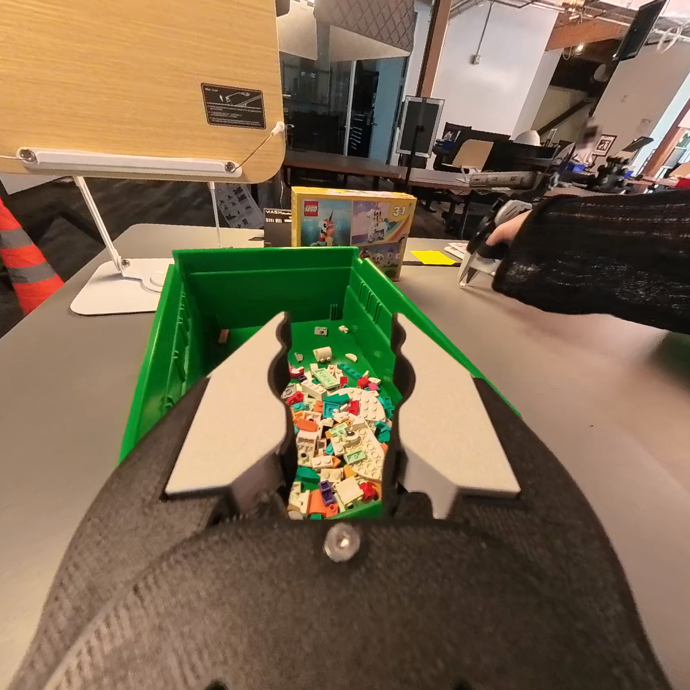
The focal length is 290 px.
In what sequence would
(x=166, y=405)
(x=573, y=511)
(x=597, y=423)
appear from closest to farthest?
(x=573, y=511), (x=166, y=405), (x=597, y=423)

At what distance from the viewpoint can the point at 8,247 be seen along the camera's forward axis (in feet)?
3.238

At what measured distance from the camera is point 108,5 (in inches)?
11.28

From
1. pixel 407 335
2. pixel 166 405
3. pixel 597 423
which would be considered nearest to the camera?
pixel 407 335

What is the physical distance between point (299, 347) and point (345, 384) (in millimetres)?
91

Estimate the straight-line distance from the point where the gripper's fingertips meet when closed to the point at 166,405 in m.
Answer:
0.130

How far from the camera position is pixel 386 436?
0.262 meters

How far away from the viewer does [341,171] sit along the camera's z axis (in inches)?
82.00

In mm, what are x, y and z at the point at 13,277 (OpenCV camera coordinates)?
(-1190, -243, 1040)

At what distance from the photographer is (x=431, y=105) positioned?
71.89 inches

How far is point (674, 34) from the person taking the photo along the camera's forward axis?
4.496m

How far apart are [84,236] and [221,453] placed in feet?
10.049

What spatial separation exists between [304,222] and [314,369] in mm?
230

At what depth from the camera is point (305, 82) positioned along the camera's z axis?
486.0 centimetres

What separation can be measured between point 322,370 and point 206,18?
40.6 centimetres

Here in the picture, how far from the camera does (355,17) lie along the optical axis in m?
0.376

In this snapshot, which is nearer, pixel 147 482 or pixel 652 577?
pixel 147 482

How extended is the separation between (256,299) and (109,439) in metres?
0.200

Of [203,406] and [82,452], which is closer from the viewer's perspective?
[203,406]

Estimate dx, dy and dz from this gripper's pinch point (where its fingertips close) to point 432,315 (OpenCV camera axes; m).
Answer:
(0.139, -0.031, 0.307)

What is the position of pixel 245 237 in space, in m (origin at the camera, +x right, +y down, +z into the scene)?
(-0.215, -0.234, 0.630)

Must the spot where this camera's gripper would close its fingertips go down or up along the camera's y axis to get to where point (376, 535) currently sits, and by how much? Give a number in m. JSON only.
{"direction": "down", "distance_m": 0.049}

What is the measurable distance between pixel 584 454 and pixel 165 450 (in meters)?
0.362

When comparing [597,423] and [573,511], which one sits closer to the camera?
[573,511]

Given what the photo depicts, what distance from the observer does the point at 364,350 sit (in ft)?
1.168

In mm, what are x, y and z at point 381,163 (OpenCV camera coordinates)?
(319, -1600, 2555)

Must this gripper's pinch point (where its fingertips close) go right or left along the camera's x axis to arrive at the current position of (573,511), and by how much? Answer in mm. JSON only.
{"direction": "right", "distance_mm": 46}
